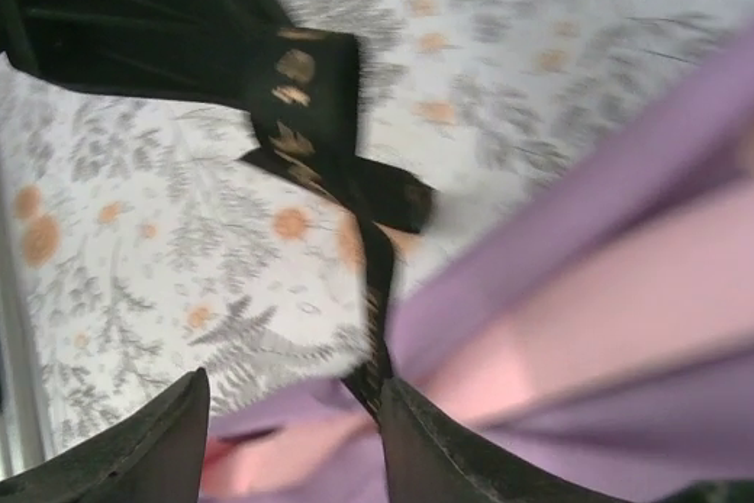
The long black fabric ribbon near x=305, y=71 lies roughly 0.078 meters from the fingertips.
